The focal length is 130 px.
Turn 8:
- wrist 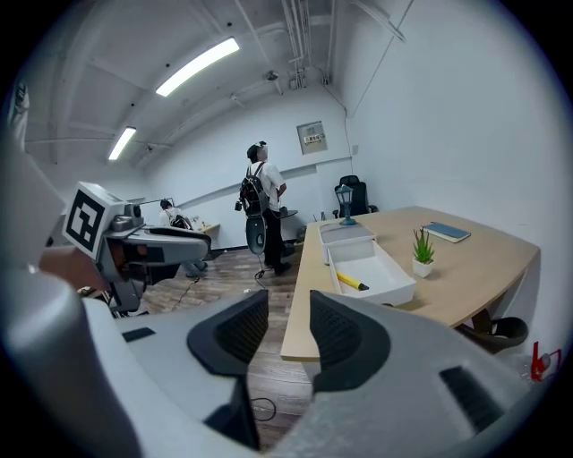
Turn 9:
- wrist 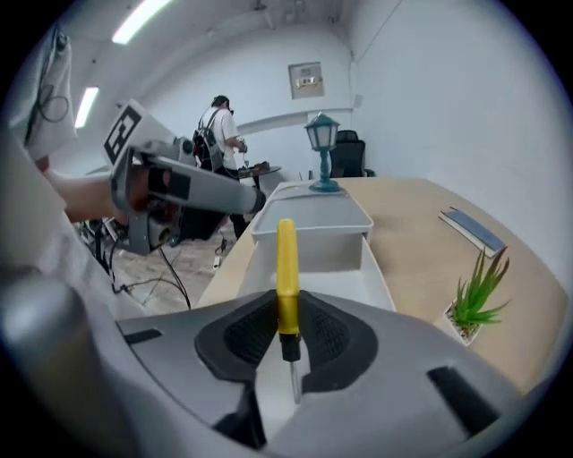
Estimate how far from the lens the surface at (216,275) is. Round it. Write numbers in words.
twenty-five centimetres
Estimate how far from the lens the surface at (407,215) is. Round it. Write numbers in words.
thirty-three centimetres
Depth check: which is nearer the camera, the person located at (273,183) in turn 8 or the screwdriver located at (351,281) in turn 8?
the screwdriver
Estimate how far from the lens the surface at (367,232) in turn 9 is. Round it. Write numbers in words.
nineteen centimetres
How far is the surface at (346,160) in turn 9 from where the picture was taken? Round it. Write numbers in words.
one hundred sixty-seven centimetres
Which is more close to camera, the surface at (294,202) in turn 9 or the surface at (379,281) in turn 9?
the surface at (379,281) in turn 9
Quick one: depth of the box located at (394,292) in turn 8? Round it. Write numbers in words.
twenty-two centimetres
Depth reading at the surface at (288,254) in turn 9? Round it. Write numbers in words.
eleven centimetres
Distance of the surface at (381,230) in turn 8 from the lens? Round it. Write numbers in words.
sixty-four centimetres
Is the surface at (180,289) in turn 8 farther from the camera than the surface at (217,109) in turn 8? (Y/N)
N
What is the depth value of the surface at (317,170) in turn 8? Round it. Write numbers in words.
two hundred twenty-eight centimetres
